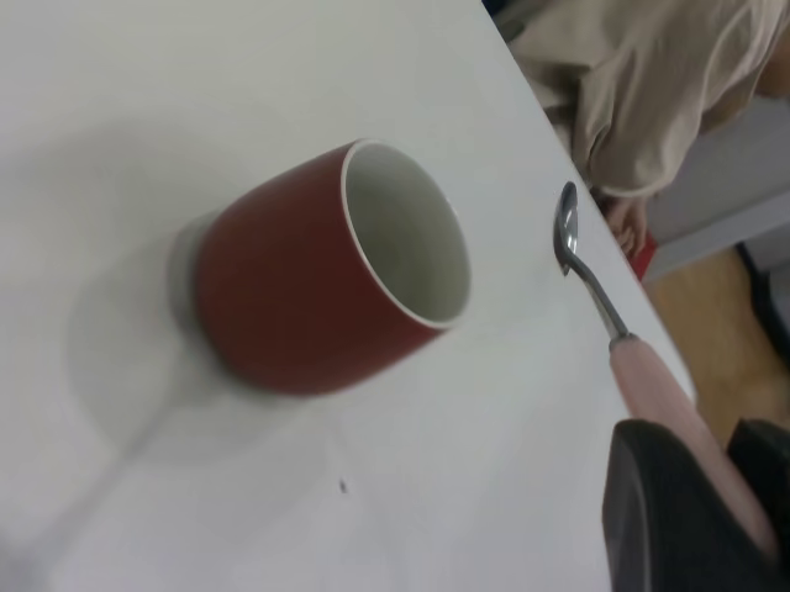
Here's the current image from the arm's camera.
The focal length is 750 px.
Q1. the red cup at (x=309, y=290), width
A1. 11.4 cm

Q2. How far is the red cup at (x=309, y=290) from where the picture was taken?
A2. 27.0 cm

